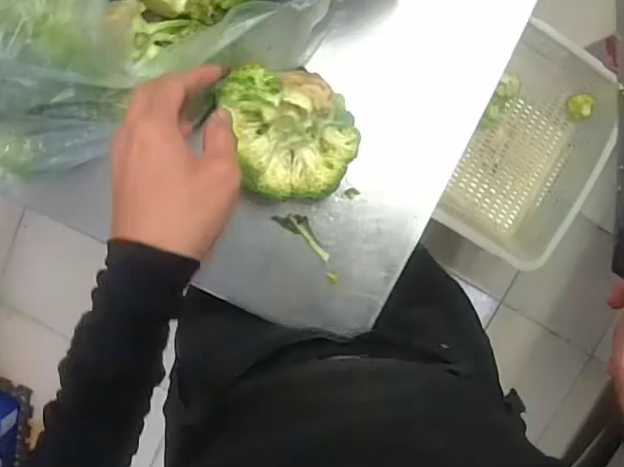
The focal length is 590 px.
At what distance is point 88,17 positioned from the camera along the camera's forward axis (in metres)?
0.340

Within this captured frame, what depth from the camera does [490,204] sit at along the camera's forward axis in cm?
107.7

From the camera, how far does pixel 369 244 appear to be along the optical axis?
548 millimetres

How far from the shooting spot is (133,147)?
0.335 metres

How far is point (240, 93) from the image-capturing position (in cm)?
47.1

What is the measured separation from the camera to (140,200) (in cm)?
32.7

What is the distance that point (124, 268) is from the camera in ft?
1.059

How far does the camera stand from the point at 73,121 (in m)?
0.425

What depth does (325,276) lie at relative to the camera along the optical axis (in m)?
0.549
